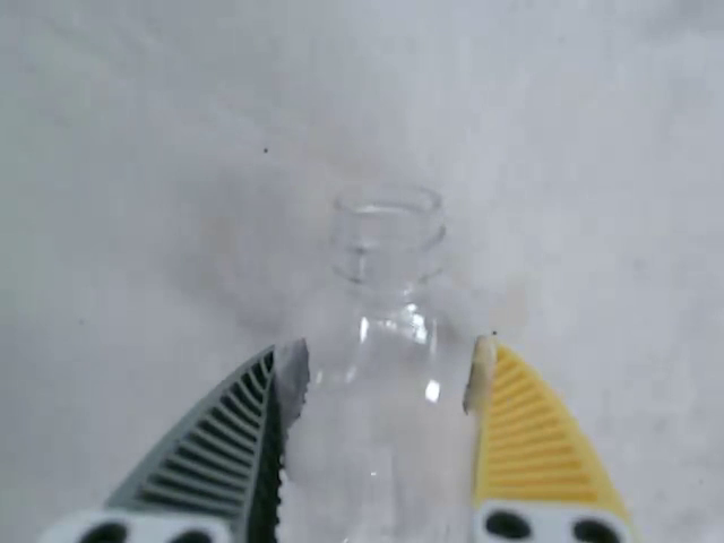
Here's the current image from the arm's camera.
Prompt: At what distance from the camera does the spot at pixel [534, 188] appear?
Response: Estimated at 117 mm.

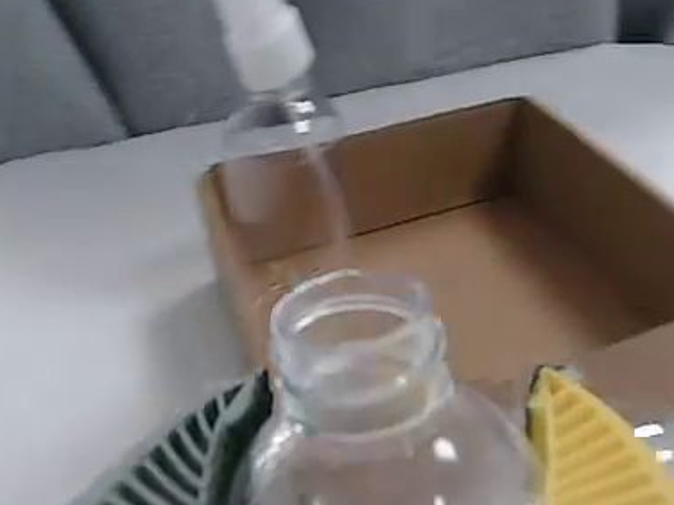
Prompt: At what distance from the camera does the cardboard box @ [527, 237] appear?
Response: Estimated at 432 mm.

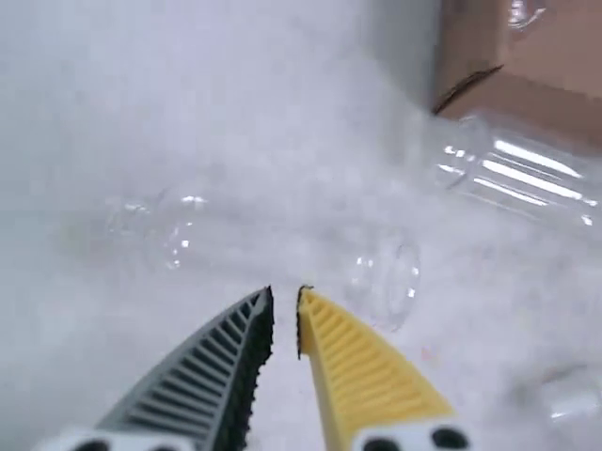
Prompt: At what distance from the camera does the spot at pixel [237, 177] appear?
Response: Estimated at 180 mm.

